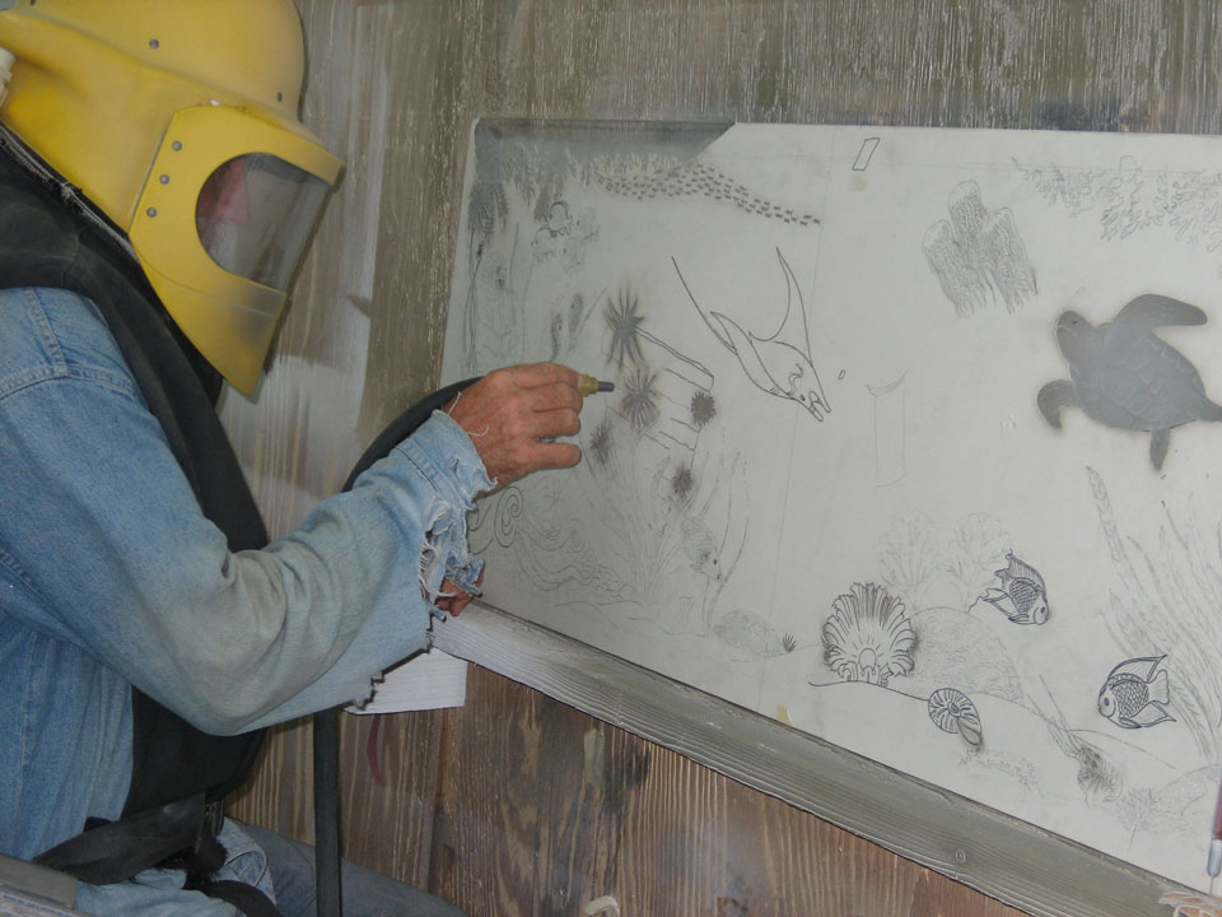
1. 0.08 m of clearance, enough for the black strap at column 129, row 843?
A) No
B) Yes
B) Yes
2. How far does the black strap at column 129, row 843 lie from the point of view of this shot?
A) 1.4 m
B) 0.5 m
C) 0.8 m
A) 1.4 m
